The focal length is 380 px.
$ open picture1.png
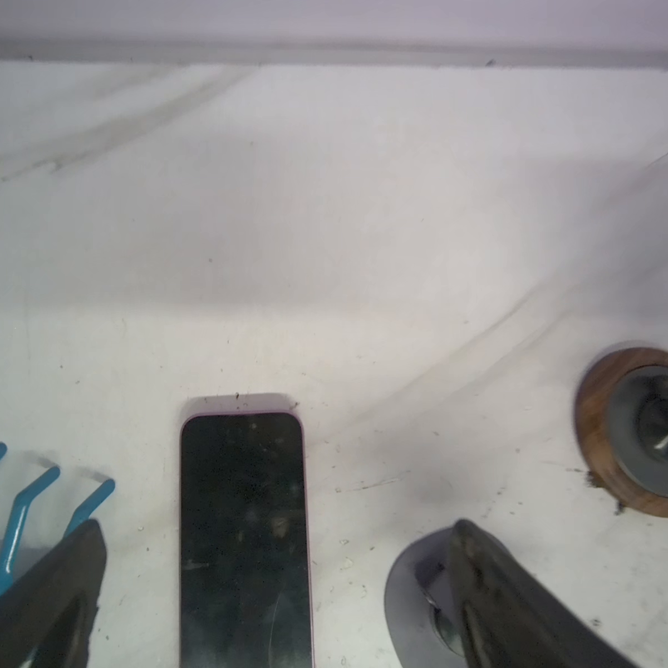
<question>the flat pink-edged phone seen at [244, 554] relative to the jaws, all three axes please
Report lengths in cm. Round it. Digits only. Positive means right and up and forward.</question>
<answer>[-2, -11, 7]</answer>
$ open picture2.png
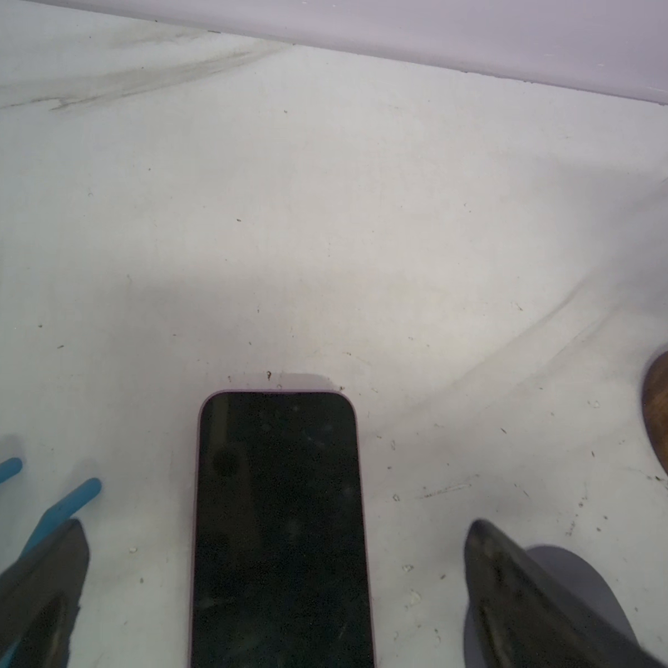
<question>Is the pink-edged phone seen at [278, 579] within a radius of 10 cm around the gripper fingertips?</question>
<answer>Yes</answer>
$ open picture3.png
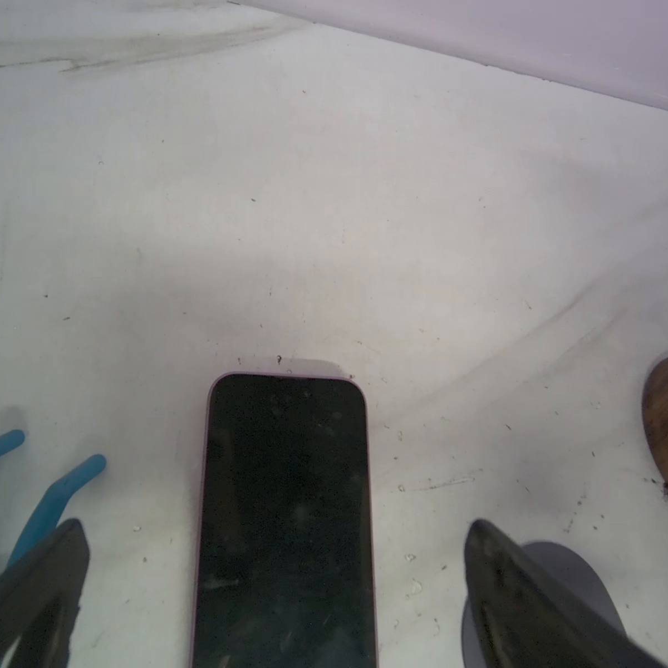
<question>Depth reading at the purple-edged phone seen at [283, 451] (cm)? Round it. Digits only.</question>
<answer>16</answer>
